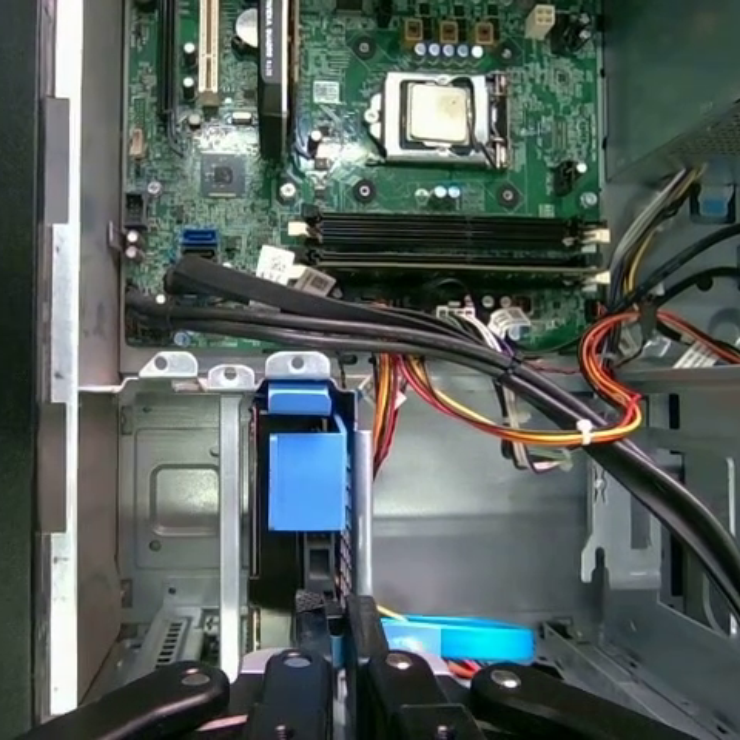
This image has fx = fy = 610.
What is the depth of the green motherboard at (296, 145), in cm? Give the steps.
Actual span ≈ 24.5 cm
Opposite edges: (127, 145), (598, 145)
Apparent span = 598 - 127 = 471 px
Distance from the camera = focal length × actual span / apparent span = 610 × 24.5 / 471 = 31.7 cm
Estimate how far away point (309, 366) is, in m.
0.163
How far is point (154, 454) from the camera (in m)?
0.314
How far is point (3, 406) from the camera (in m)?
0.143
